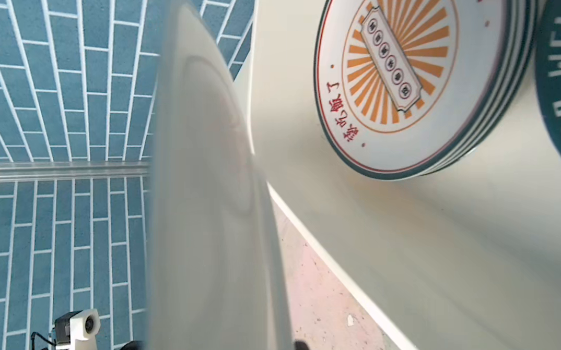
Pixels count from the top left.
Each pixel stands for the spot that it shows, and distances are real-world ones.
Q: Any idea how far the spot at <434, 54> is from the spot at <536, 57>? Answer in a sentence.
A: That's roughly 5.9 cm.
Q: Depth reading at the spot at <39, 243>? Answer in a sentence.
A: Its depth is about 78.5 cm.
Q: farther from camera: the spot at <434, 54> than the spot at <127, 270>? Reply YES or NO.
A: NO.
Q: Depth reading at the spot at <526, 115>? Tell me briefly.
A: Approximately 21.8 cm.
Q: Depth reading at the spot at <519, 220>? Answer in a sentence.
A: I'd say 22.4 cm.
